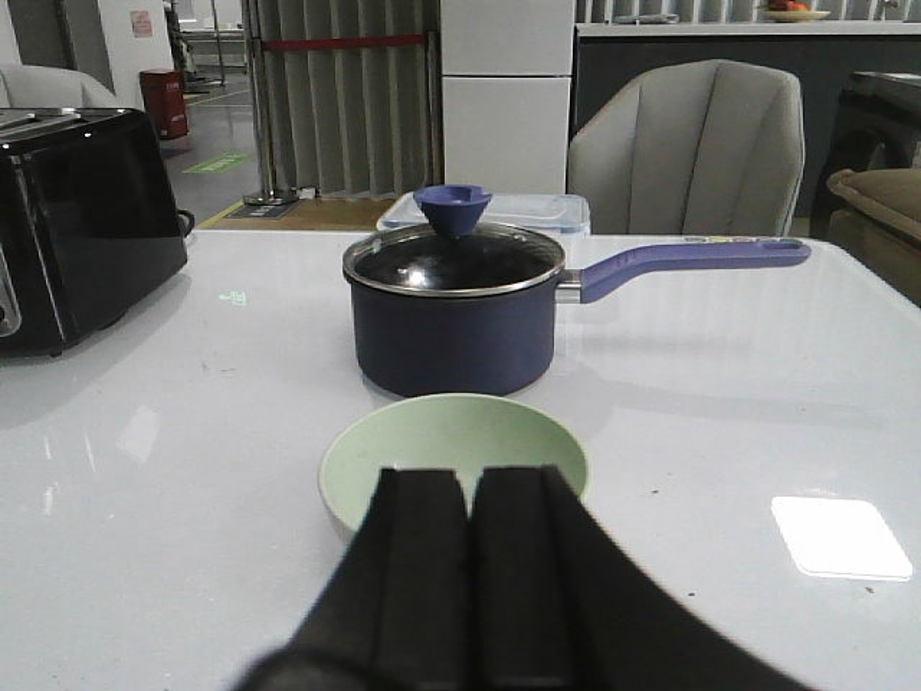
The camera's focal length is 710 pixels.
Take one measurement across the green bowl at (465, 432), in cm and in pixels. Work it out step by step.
Real size ≈ 13.5 cm
Opposite edges: (320, 476), (570, 433)
Size in pixels = √((570 − 320)² + (476 − 433)²) = 254 px
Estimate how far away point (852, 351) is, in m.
0.599
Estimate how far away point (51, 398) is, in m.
0.536
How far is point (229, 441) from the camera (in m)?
0.481
